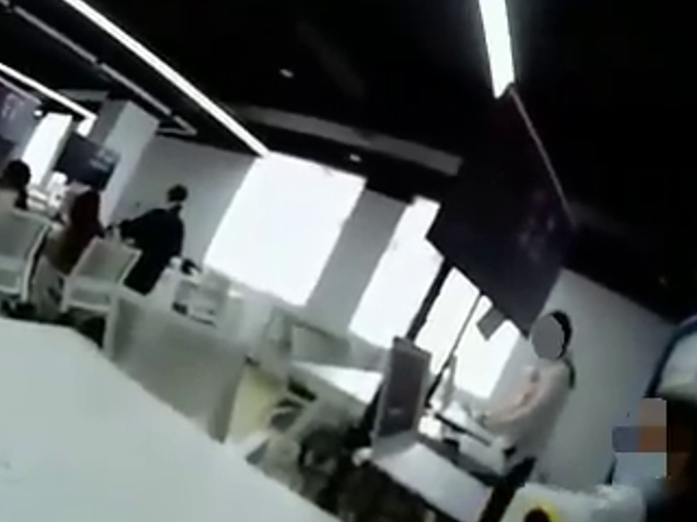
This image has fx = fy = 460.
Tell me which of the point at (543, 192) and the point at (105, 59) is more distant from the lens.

The point at (105, 59) is farther.

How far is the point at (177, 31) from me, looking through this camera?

That's 12 ft.

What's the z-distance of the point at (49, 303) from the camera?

Depth: 9 ft.

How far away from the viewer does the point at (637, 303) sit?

Somewhere near 13 ft.

